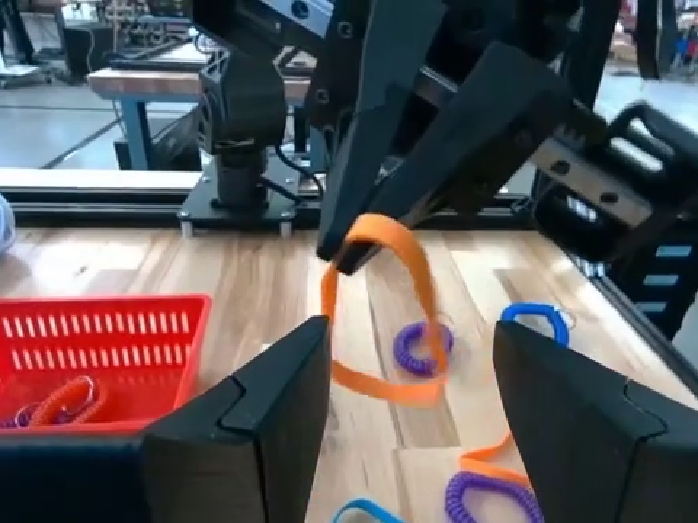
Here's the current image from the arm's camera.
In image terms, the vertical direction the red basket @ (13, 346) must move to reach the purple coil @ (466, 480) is down.
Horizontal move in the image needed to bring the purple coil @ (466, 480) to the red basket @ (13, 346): left.
